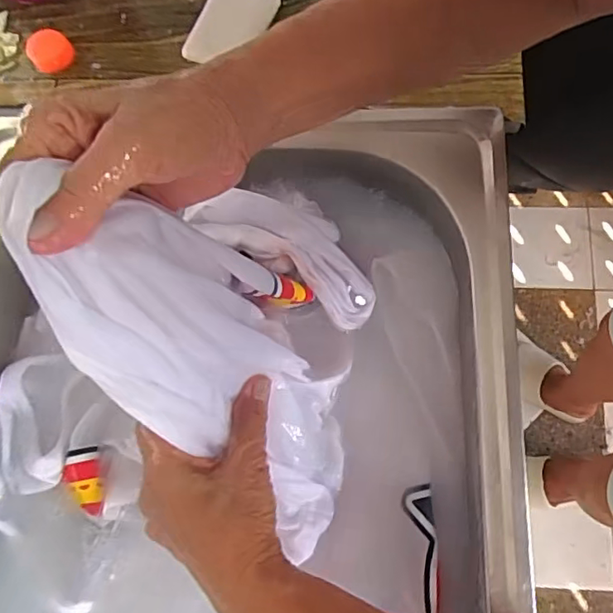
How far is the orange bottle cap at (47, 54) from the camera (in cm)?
43.2
